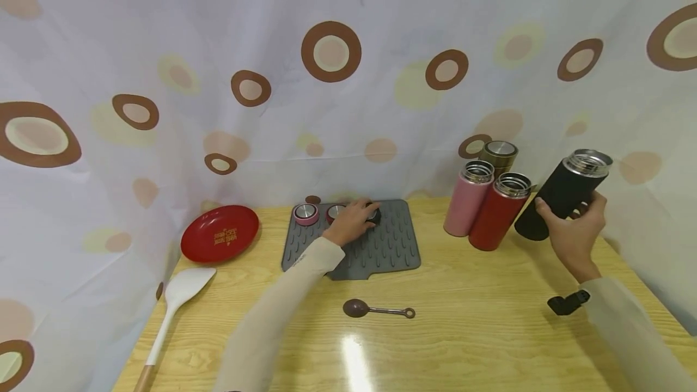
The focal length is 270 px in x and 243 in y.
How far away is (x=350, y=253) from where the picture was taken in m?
0.625

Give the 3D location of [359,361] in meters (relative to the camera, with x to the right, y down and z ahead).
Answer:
(0.031, 0.315, 0.465)

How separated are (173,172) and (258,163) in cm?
18.7

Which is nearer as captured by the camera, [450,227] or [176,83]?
[176,83]

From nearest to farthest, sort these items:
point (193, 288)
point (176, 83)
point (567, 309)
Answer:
point (567, 309), point (176, 83), point (193, 288)

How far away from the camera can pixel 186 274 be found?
620 mm

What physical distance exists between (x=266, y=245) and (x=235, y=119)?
335 mm

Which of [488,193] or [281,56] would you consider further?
[488,193]

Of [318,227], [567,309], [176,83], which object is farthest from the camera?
[318,227]

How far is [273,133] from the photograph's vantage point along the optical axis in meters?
0.577

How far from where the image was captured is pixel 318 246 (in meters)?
0.502

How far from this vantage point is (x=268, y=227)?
72.0 cm

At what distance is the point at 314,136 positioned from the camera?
57.9 centimetres

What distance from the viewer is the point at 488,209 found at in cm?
52.7

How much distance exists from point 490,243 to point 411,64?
434 millimetres

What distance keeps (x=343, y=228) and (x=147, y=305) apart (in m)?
0.453

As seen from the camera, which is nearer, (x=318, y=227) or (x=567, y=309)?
(x=567, y=309)

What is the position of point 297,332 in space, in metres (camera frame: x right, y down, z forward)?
(-0.085, 0.285, 0.511)

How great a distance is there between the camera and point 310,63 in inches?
18.34

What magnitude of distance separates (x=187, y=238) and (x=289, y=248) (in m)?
0.260

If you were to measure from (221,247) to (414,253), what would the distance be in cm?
48.0

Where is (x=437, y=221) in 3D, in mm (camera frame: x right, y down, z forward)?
(242, 68, 683)

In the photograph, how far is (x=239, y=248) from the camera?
683 mm
